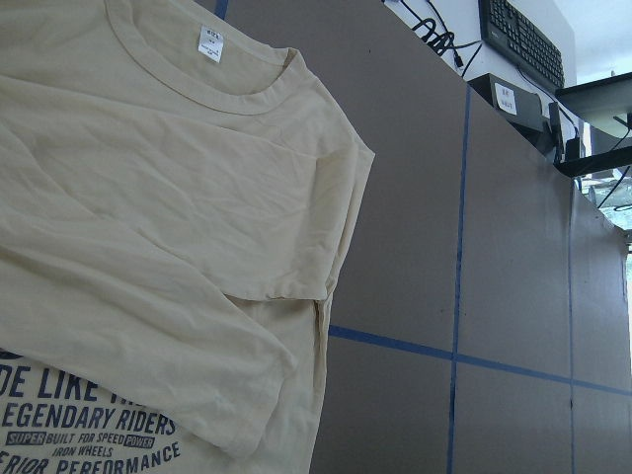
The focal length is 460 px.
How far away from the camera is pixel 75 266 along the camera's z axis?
0.279 metres

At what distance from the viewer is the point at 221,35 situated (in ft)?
1.275

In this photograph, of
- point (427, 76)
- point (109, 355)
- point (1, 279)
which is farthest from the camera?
point (427, 76)

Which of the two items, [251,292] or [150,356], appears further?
[251,292]

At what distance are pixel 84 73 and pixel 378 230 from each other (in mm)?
313

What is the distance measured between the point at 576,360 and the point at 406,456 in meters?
0.536

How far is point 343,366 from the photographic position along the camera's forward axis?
439mm

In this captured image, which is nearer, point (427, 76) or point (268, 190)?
point (268, 190)

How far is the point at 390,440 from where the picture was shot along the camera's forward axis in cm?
47.3

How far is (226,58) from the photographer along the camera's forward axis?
38.9cm

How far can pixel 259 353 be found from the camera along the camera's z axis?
36.8cm

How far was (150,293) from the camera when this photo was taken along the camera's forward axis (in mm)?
310

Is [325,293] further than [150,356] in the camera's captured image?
Yes

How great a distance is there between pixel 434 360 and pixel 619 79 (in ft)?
2.082

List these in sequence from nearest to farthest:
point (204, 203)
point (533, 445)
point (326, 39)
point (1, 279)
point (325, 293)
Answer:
point (1, 279)
point (204, 203)
point (325, 293)
point (326, 39)
point (533, 445)

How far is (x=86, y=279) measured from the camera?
0.928 ft

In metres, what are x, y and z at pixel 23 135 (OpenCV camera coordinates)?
(-0.175, -0.062, 0.273)

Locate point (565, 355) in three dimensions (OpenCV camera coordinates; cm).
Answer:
(44.8, 20.9, 82.5)

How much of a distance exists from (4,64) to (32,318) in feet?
0.501

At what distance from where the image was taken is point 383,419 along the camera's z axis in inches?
18.50

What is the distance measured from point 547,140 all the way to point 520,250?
0.436 m

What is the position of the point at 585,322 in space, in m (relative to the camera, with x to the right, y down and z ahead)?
(0.536, 0.165, 0.914)

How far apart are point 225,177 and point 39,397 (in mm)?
196
